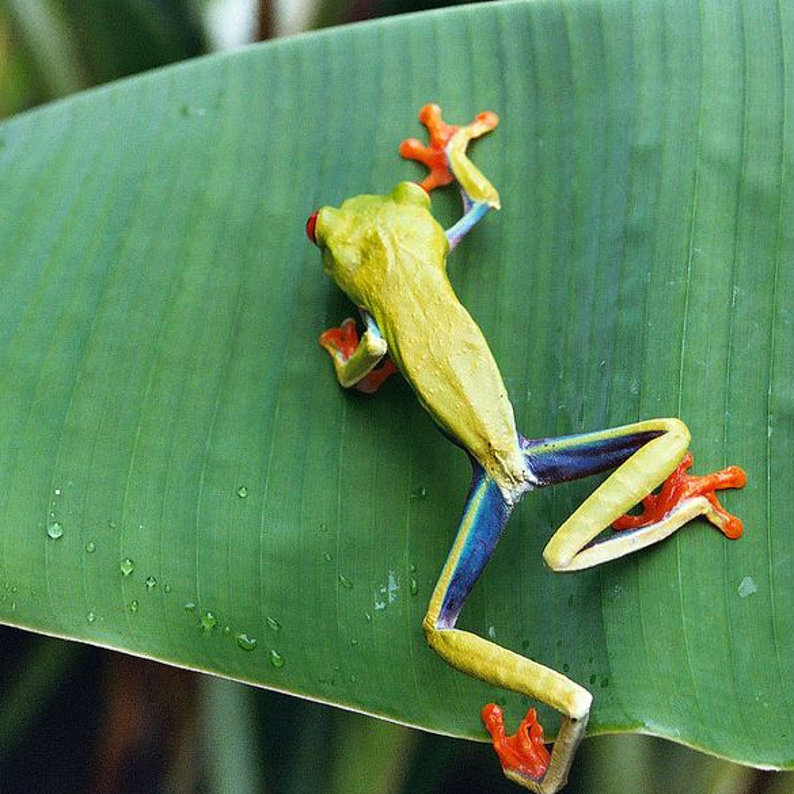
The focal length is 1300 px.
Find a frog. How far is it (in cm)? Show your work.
Location: (485, 429)
Edges: (403, 141), (566, 777)
Size in the image = √((566 - 403)² + (777 - 141)²) = 657 px
True size ≈ 10.5 cm
Depth = focal length × true size / size in the image = 1300 × 10.5 / 657 = 20.8 cm
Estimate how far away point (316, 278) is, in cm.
22.8
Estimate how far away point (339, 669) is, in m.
0.202
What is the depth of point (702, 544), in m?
0.200
